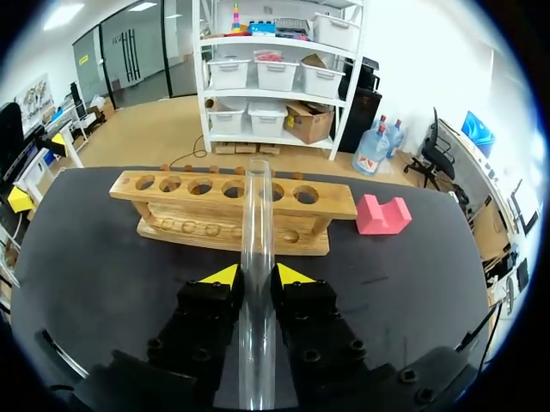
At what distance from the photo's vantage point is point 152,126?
6.397 feet

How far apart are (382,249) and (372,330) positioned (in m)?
0.115

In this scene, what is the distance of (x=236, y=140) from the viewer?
147.0cm

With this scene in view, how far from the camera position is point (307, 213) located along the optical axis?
140 mm

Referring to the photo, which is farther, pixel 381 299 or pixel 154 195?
pixel 381 299

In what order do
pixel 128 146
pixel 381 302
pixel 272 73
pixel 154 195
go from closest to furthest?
pixel 154 195 → pixel 381 302 → pixel 272 73 → pixel 128 146

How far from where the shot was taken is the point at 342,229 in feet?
0.747

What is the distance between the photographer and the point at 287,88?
1119mm

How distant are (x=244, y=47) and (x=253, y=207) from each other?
1.734 meters

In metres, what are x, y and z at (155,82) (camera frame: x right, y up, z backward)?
(-1.999, 2.173, -2.386)

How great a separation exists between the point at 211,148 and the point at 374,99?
1551 mm

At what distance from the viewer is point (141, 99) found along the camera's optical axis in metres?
2.576

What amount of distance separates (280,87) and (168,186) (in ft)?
4.117

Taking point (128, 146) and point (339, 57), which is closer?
point (339, 57)

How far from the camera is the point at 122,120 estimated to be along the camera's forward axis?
216.9 cm

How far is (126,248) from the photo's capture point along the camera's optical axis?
18.5cm

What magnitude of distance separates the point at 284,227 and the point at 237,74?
1242mm

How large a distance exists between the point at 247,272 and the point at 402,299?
21.8 cm

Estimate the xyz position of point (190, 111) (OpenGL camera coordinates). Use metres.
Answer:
(-1.033, 1.263, -2.206)

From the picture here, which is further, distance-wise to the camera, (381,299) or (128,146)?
(128,146)

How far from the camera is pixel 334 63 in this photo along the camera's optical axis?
1.233 meters

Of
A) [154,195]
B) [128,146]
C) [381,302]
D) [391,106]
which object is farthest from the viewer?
[128,146]

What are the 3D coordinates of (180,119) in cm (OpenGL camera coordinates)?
(-108.9, 105.4, -203.3)
